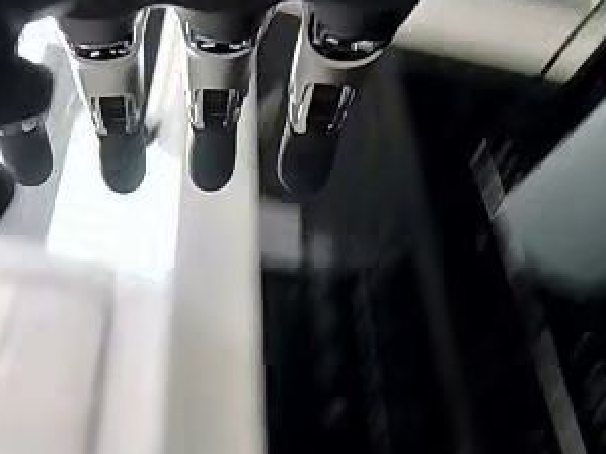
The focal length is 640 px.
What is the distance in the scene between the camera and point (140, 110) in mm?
166

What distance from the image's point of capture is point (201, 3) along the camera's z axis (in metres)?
0.09

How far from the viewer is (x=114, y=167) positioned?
0.563 feet

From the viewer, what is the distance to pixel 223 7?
0.292 ft

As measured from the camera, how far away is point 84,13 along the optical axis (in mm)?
86
